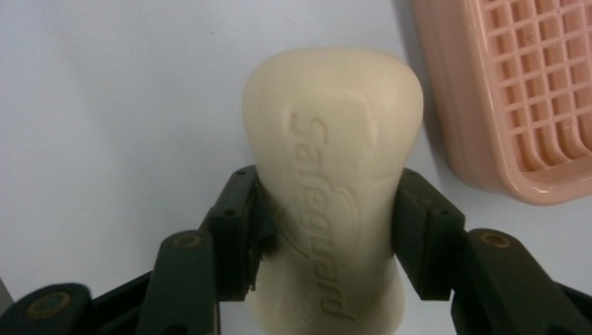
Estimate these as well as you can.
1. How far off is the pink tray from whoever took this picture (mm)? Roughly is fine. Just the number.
131
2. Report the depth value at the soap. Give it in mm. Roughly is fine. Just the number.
76
